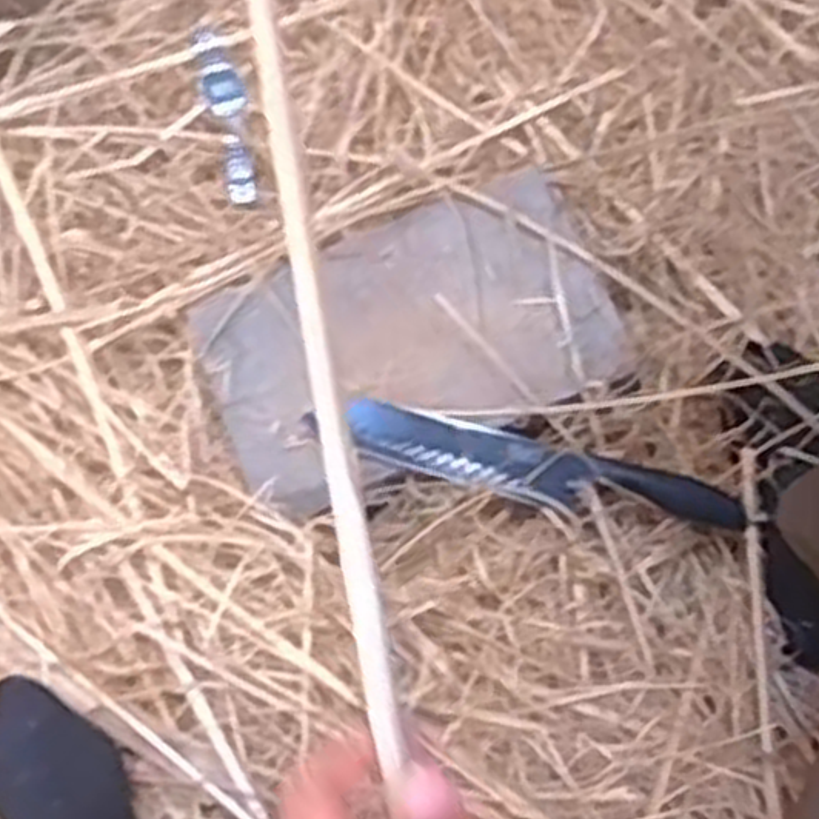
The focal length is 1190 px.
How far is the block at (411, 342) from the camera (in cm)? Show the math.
Edges: (227, 438), (596, 273)
True span ≈ 28.5 cm
Span in the image = √((596 - 227)² + (438 - 273)²) = 404 px
Depth = focal length · true span / span in the image = 1190 · 28.5 / 404 = 83.9 cm
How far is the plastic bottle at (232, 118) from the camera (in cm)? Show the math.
Edges: (205, 27), (254, 207)
True span ≈ 14.3 cm
Span in the image = √((254 - 205)² + (207 - 27)²) = 187 px
Depth = focal length · true span / span in the image = 1190 · 14.3 / 187 = 91.0 cm
